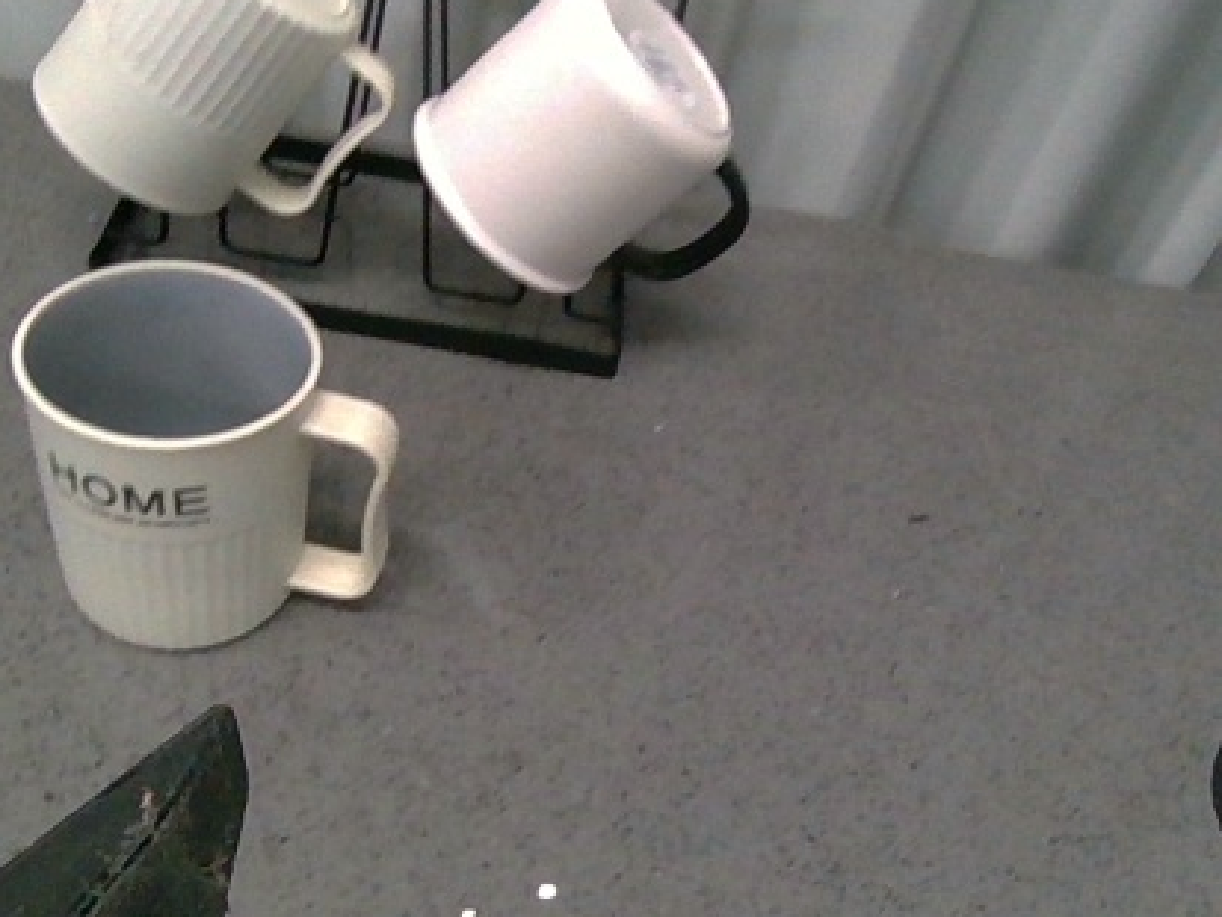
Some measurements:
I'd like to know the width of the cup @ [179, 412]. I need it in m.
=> 0.093 meters
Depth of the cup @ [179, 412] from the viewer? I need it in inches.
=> 15.6 inches
